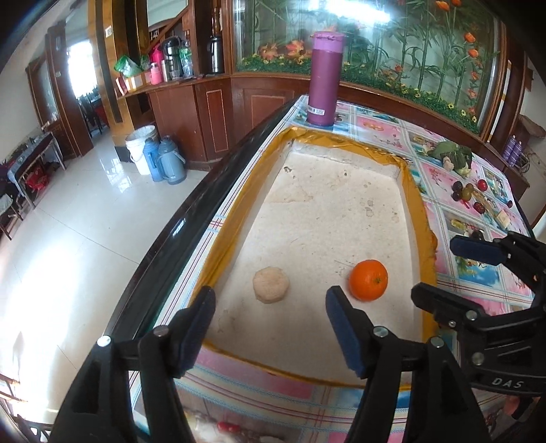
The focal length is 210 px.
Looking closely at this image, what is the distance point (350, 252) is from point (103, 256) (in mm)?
1477

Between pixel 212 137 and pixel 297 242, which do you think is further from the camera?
pixel 212 137

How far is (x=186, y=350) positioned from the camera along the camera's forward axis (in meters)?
0.068

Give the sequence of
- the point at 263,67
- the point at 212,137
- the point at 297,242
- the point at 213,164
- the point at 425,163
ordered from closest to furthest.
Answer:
the point at 297,242 → the point at 425,163 → the point at 263,67 → the point at 212,137 → the point at 213,164

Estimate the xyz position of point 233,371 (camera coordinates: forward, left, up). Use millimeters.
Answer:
(132, 27, -103)

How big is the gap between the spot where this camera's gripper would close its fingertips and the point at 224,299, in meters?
0.059

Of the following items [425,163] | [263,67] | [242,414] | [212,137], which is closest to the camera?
[242,414]

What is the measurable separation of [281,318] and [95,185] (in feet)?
7.766

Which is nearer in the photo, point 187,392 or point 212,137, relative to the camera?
point 187,392

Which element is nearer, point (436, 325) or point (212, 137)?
point (436, 325)

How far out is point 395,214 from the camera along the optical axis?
0.768 ft

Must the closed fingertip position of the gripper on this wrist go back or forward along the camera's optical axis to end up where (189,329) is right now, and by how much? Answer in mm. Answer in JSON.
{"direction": "back", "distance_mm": 53}

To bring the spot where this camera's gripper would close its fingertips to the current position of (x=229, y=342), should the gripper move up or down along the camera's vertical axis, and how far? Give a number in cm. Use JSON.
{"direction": "down", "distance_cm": 5.0}

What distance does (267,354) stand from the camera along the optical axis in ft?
0.467

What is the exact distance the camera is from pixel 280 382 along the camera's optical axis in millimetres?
127

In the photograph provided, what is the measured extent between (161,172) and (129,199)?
1.181ft

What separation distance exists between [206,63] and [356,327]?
1.632 metres

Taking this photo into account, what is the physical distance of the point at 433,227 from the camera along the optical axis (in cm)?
22.6

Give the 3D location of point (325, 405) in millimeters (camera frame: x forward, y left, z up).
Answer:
(114, -41, -127)

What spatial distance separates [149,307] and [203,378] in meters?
0.081

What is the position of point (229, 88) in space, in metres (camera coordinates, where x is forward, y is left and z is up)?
(1.113, 0.264, 0.965)

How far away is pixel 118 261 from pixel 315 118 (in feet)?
4.258

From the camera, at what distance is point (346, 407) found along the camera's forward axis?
0.363 feet

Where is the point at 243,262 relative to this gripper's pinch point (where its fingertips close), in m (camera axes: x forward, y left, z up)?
(0.062, 0.024, 0.009)

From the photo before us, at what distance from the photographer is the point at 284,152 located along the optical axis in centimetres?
27.7

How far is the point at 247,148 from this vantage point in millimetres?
321

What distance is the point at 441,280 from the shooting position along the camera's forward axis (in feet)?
0.582
